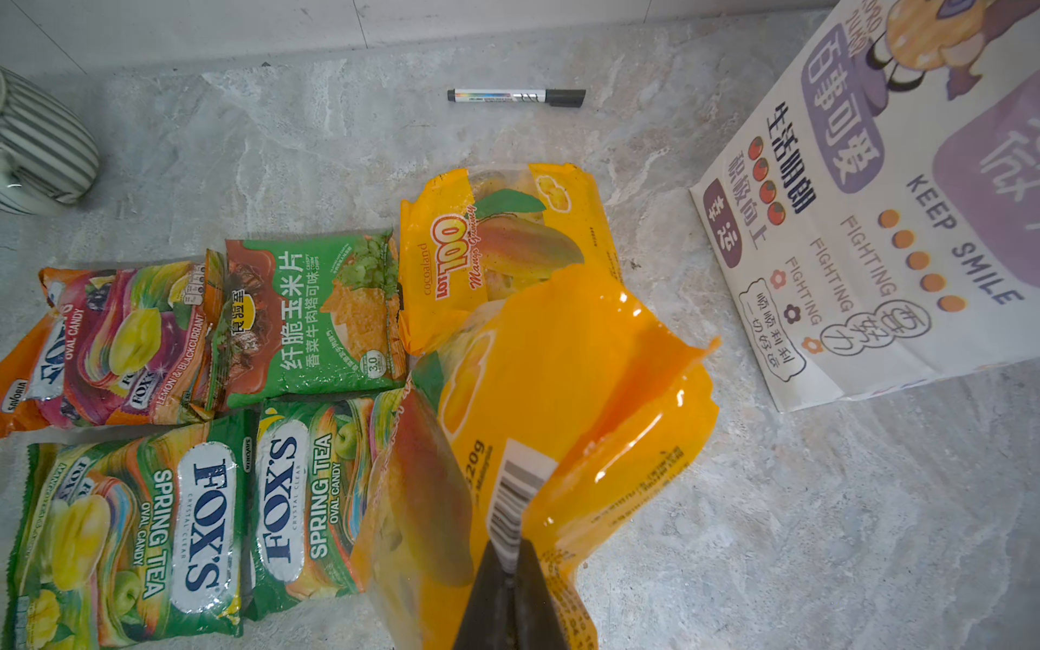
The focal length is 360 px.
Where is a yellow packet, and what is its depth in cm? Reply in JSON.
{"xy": [493, 226], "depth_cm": 26.6}
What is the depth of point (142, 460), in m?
0.246
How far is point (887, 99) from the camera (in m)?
0.184
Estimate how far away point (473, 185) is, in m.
0.276
